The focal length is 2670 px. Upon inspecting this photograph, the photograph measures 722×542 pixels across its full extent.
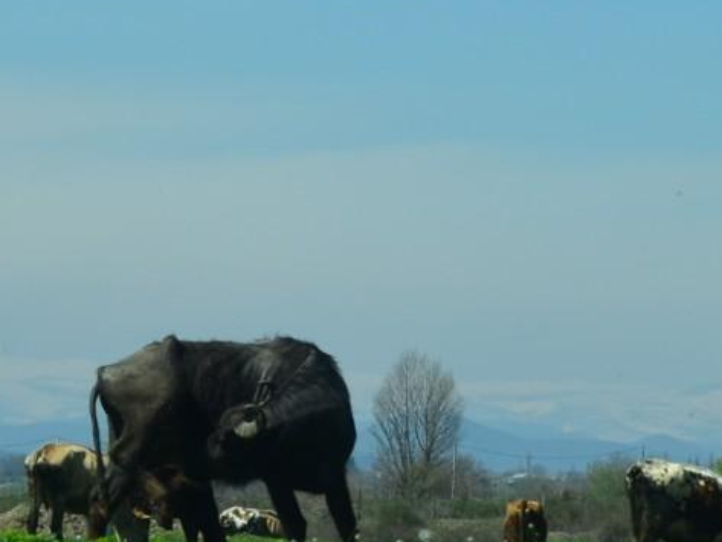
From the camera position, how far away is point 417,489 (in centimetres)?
7920

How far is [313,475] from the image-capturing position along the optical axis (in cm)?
2994

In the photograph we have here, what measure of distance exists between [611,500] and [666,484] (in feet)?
139

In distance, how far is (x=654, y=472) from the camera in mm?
30084

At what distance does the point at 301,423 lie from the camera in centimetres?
2956

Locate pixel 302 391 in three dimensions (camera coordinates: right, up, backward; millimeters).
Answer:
(-632, -1338, -29866)

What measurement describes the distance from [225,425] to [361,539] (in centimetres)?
2004

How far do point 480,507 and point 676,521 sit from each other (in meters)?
41.0

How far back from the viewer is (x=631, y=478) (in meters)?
29.9

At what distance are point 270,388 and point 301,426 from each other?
0.58 metres

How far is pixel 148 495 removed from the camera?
29806 mm

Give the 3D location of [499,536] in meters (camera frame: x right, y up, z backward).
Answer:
(2.87, -5.46, -55.00)

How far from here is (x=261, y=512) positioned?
4811 cm

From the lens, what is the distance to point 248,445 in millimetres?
29460

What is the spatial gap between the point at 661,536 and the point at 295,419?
4.30 meters

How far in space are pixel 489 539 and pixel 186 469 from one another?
2470 cm

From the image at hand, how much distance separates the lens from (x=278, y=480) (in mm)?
29754

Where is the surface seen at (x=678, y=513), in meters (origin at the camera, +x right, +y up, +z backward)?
(3.55, -2.72, -29.76)
